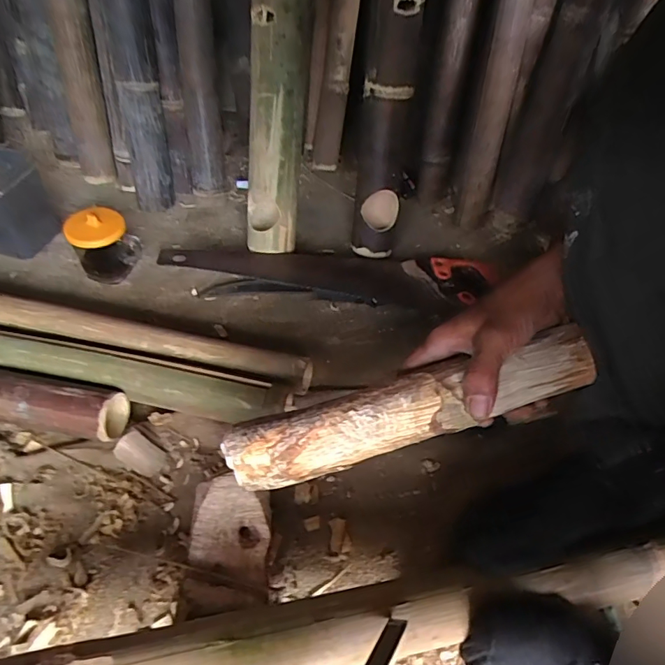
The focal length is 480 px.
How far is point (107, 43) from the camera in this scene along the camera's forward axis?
72.0 cm

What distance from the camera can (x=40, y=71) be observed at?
2.612ft

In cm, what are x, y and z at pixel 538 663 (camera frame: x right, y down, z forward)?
(15.5, 25.0, 36.1)

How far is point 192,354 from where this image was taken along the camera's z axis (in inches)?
22.83

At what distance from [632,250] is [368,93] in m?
0.48

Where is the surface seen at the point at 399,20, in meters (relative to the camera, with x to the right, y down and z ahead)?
(0.085, -0.393, 0.604)

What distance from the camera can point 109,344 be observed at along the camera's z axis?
59.1 centimetres

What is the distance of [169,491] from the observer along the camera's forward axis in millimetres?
510

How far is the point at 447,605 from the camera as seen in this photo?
37.8cm

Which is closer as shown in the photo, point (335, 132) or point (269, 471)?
point (269, 471)

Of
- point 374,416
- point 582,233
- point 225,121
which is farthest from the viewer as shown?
point 225,121

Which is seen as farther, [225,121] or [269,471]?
[225,121]

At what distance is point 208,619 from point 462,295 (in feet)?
1.62

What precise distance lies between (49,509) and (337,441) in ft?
1.04

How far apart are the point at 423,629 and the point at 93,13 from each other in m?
0.88

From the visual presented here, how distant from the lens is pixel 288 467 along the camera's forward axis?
1.340 feet

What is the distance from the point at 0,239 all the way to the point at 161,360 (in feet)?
1.16

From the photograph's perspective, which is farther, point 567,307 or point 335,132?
point 335,132

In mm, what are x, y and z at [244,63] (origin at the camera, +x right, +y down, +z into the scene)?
(-167, -508, 907)

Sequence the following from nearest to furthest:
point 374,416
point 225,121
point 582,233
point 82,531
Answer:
point 582,233 → point 374,416 → point 82,531 → point 225,121

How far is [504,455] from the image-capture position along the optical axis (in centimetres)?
52.3

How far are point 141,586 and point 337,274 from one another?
43.6 centimetres

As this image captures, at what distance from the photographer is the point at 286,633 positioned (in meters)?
0.35
